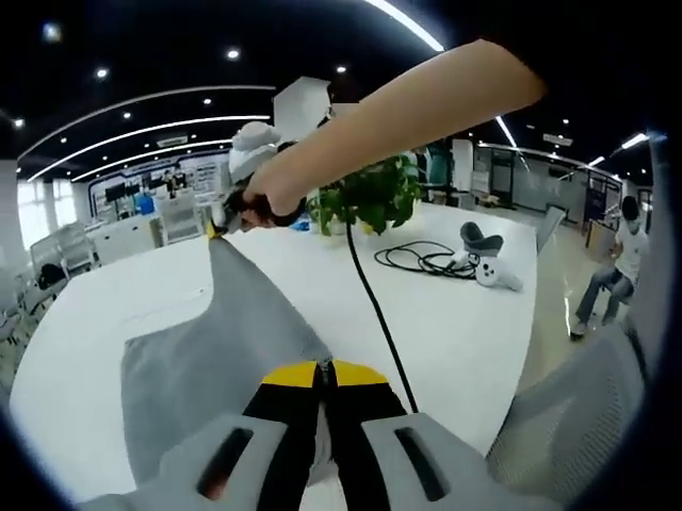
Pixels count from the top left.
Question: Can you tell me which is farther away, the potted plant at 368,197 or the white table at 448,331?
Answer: The potted plant

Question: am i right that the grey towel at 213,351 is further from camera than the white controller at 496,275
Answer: No

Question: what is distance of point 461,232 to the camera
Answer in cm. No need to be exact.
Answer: 69 centimetres

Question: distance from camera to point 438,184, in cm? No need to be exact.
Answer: 164 centimetres

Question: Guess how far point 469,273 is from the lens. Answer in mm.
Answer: 521 millimetres

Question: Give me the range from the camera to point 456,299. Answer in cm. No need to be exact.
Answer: 42 centimetres

